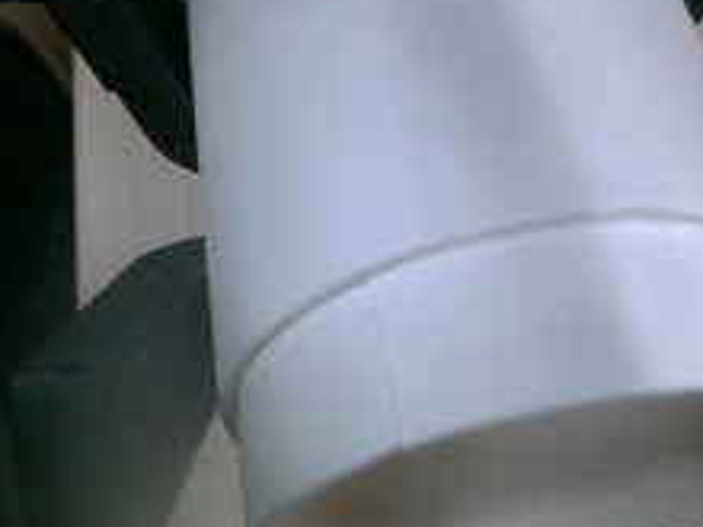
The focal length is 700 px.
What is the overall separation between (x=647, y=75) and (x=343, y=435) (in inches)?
1.60

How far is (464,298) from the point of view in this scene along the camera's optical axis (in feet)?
0.166

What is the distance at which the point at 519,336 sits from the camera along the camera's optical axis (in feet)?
0.160

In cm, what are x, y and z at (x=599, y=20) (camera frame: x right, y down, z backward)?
(2.3, -2.2, -6.1)

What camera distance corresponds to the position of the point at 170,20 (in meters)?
0.104

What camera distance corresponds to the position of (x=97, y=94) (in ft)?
0.612

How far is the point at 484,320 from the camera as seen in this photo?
0.050 meters

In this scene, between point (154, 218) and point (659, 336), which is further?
point (154, 218)

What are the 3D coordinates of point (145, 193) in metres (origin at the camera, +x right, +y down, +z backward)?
(-0.051, -0.018, -0.179)

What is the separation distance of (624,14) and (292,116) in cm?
3.3

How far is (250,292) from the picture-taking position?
0.201 ft

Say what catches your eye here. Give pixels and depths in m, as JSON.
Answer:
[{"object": "cup", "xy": [474, 170], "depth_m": 0.054}]

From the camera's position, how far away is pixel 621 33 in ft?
0.199

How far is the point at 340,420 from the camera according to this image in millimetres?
53

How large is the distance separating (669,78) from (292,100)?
35 millimetres

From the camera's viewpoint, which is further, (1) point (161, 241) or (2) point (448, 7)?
(1) point (161, 241)

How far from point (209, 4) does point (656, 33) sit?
0.156 feet

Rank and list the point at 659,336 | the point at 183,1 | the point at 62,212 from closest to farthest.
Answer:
the point at 659,336
the point at 183,1
the point at 62,212
